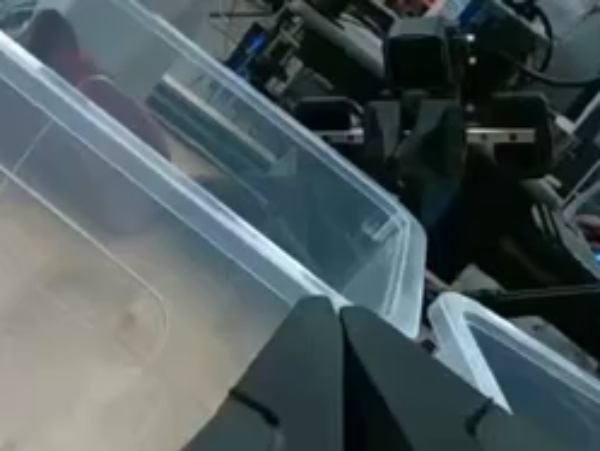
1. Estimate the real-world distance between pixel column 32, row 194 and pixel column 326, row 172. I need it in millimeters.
205 millimeters
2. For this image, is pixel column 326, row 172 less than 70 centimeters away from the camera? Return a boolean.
True
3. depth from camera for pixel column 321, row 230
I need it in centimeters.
43.8 centimeters
